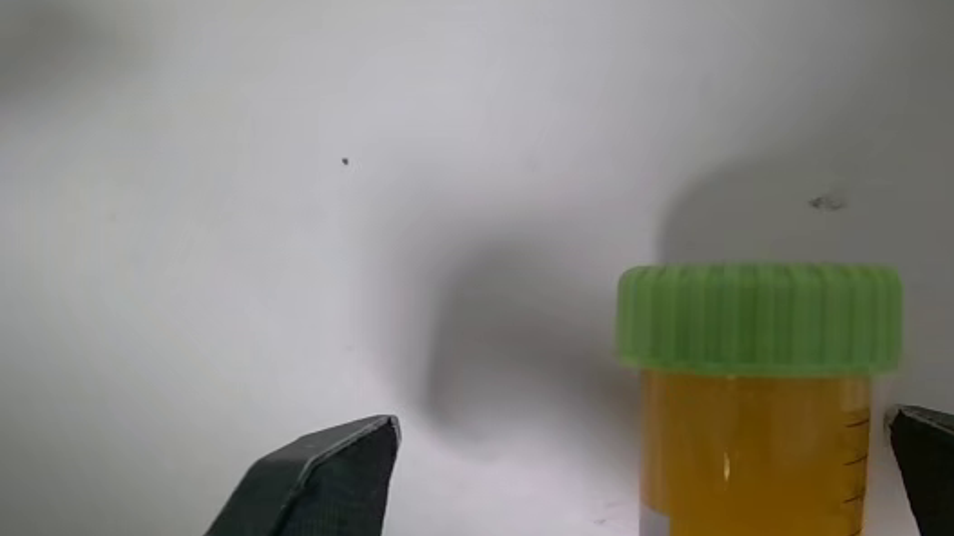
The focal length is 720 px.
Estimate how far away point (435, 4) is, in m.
0.11
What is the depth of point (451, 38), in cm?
11.3
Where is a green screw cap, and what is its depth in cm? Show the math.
Position in the image: (714, 319)
Endpoints: (618, 320), (900, 320)
Apparent span = 900 - 618 = 282 px
Physical span: about 3.3 cm
Distance from the camera = focal length * physical span / apparent span = 720 * 3.3 / 282 = 8.4 cm
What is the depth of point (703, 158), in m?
0.11
